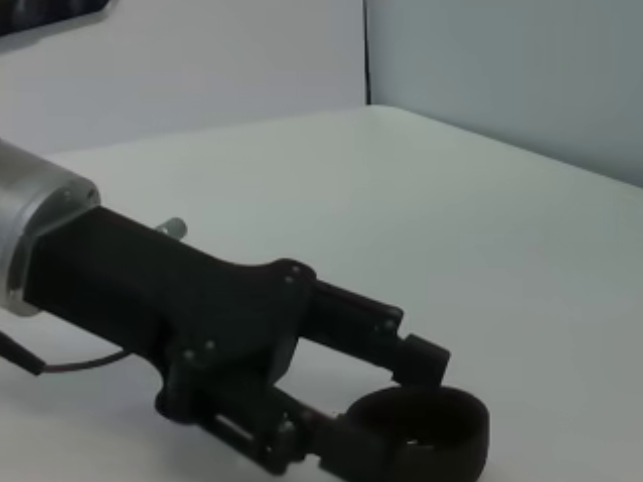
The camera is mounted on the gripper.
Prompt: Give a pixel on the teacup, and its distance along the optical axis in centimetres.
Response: [428, 444], 42.5cm

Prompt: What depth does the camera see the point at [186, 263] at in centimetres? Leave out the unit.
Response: 42.8

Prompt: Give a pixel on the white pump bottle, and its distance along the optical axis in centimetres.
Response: Not in frame.

